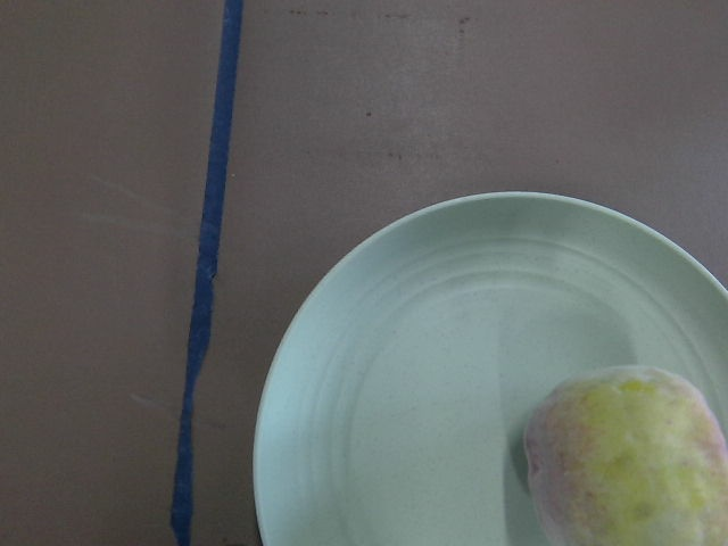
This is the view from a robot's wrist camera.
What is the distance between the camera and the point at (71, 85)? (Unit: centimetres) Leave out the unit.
27.7
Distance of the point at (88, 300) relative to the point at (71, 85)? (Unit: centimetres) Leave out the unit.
11.6
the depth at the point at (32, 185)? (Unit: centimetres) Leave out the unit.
26.7
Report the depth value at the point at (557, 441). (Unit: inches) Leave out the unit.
7.5
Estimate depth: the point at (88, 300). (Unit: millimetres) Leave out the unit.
258
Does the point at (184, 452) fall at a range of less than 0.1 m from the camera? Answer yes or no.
No.
